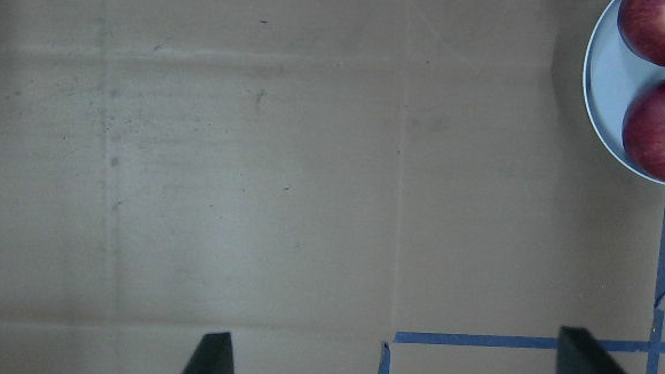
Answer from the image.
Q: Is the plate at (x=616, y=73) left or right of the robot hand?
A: Right
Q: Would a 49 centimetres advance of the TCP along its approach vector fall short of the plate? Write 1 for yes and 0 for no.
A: 0
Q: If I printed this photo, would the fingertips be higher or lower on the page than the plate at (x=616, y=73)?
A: Lower
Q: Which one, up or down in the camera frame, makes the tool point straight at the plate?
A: Up
